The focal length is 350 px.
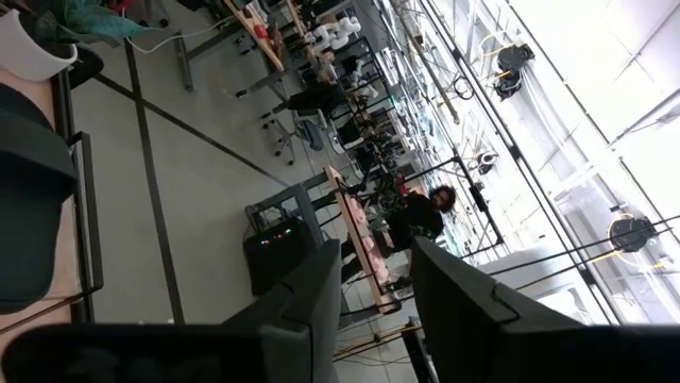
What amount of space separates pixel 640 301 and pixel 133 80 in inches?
188.59

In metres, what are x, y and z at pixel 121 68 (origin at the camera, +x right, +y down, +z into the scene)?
(-1.391, -0.789, 2.156)

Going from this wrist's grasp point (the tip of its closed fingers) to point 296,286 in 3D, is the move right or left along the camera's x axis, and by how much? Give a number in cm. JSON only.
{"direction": "left", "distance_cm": 2.0}

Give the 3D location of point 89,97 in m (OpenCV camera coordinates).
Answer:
(-1.353, -0.516, 1.830)

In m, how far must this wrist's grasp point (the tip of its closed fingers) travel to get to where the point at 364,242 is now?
2.59

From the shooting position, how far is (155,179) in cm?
203.7

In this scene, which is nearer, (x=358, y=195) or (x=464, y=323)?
(x=464, y=323)

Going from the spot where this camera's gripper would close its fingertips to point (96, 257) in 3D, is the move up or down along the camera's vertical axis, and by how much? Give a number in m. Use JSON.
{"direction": "down", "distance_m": 0.052}

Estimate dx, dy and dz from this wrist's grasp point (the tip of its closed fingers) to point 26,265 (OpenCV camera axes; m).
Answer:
(-0.297, 0.047, 0.200)

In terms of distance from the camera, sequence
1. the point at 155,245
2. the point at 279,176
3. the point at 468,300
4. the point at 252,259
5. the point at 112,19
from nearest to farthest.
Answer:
the point at 468,300 < the point at 112,19 < the point at 155,245 < the point at 252,259 < the point at 279,176

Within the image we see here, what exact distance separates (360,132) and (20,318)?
4091 mm

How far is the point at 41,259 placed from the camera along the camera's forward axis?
0.33m

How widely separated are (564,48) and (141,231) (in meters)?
3.69

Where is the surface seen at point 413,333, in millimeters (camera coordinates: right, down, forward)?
(502, 968, 2371)

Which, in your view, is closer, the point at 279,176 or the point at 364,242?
the point at 364,242

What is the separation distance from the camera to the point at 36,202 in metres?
0.33

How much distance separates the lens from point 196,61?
300.4cm

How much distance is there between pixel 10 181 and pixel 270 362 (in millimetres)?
412

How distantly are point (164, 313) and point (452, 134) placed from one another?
148.67 inches

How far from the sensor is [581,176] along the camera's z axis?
3169 millimetres

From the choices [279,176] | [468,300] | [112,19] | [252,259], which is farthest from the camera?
[279,176]

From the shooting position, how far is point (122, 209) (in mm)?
1721

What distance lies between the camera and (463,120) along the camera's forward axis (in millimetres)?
4373

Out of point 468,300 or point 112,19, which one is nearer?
point 468,300

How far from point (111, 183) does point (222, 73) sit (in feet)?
7.32

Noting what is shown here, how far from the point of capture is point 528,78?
3751mm

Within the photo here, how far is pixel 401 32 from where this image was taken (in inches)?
181.93
